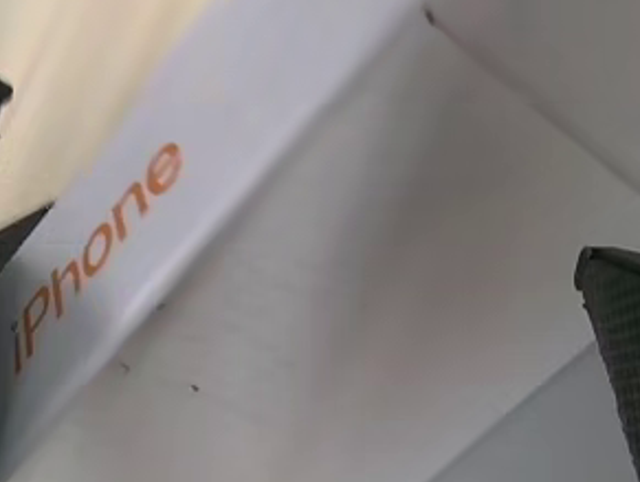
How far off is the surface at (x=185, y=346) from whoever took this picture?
about 9.0 centimetres
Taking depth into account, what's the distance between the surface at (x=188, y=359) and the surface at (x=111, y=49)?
about 26.3 centimetres
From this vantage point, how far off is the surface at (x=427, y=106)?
about 8.2 centimetres
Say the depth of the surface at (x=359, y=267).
about 9.6 centimetres
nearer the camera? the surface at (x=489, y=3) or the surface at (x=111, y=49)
the surface at (x=489, y=3)
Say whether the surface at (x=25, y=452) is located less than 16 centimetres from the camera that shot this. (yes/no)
yes
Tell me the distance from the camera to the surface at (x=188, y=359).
about 9.2 centimetres
